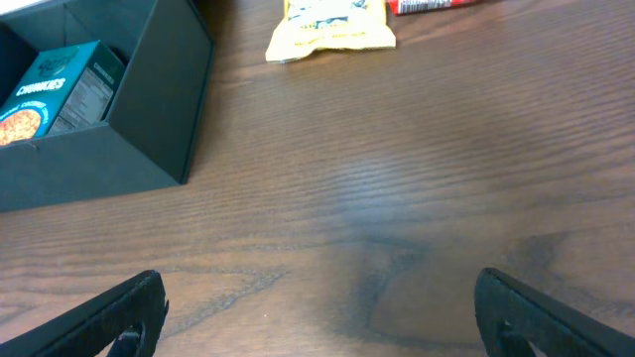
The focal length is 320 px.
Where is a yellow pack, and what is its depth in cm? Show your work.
Pixel: (324, 24)
Edges: (275, 30), (390, 30)
Size in the image = 390 - 275 = 115 px
True size ~ 10.1 cm
Depth = focal length * true size / size in the image = 320 * 10.1 / 115 = 28.1 cm
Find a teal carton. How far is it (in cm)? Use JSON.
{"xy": [58, 102], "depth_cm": 28.2}
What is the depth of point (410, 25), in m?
0.283
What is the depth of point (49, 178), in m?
0.239
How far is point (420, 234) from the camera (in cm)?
18.9
